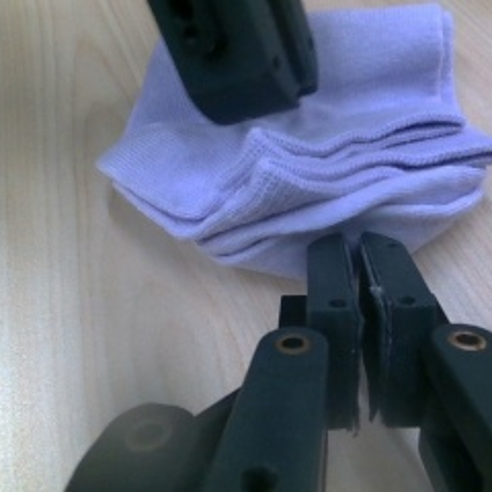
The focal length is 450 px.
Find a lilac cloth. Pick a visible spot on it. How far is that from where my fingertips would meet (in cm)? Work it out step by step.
Where the fingertips would meet: at (348, 271), depth ≈ 11.2 cm
Lilac cloth: at (365, 160), depth ≈ 9.5 cm
Ahead = object depth - fingertip depth = 9.5 - 11.2 = -1.7 cm
Right of the fingertips ≈ 0.2 cm
Down from the fingertips ≈ -2.5 cm
Distance = √(ahead² + right² + down²) = √((-1.7)² + 0.2² + (-2.5)²) = 3.0 cm
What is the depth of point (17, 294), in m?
0.123
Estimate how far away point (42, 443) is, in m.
0.101
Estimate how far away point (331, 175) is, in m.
0.092
